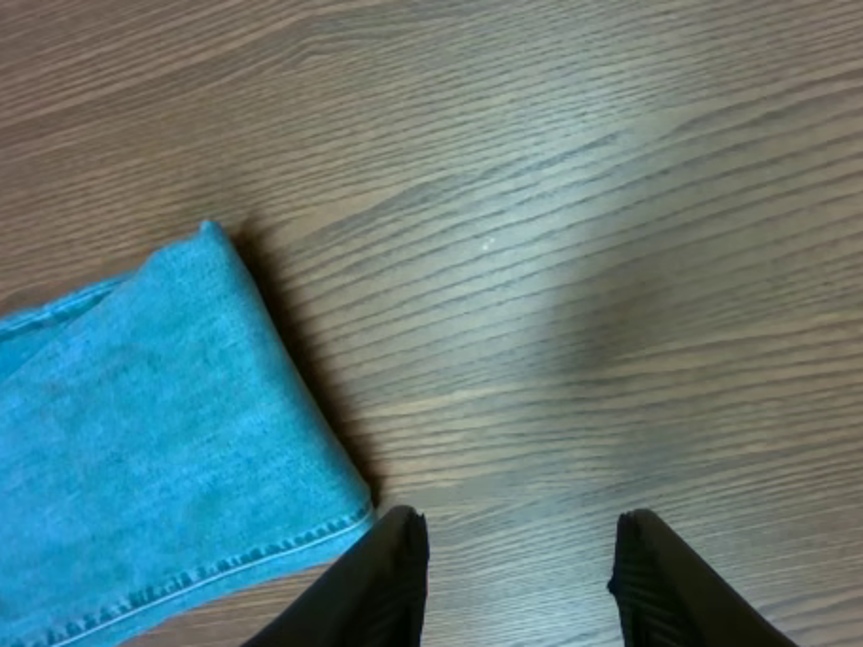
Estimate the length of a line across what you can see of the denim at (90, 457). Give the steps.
Physical size ~ 20.2 cm
Endpoints: (25, 311), (163, 618)
Size in pixels = sqrt((163 - 25)**2 + (618 - 311)**2) = 337 px
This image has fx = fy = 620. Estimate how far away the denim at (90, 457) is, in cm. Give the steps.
Distance from the camera = focal length * physical size / size in pixels = 620 * 20.2 / 337 = 37.2 cm
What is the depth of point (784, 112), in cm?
31.8
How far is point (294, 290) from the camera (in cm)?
35.6
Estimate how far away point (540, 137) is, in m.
0.331
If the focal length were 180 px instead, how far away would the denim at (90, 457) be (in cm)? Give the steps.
Distance from the camera = focal length * physical size / size in pixels = 180 * 20.2 / 337 = 10.8 cm
